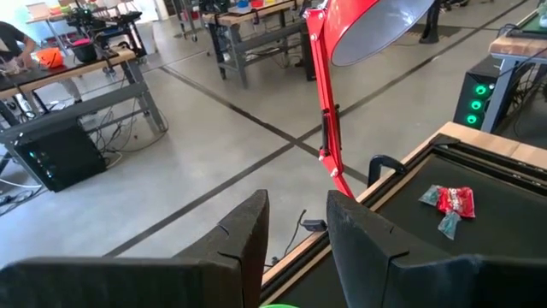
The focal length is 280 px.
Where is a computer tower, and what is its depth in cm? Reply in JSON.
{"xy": [57, 152], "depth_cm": 235.1}
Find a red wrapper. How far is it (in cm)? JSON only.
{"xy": [455, 197], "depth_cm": 62.9}
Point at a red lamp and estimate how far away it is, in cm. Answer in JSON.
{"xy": [338, 39], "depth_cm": 26.6}
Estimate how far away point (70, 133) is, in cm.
235.1
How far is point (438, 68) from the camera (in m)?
3.26
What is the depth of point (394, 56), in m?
3.76
